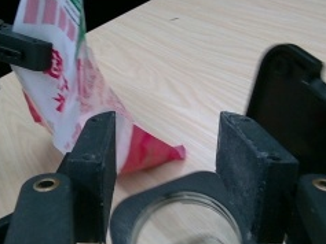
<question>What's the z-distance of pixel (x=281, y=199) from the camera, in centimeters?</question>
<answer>7.1</answer>
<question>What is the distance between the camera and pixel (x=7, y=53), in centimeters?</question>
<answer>20.1</answer>
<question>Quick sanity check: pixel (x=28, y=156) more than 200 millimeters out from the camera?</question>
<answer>Yes</answer>
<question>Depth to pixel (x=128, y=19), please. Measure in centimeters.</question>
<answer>55.4</answer>
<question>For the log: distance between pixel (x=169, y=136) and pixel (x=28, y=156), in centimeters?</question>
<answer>16.5</answer>
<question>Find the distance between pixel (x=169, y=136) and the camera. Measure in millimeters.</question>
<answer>321</answer>
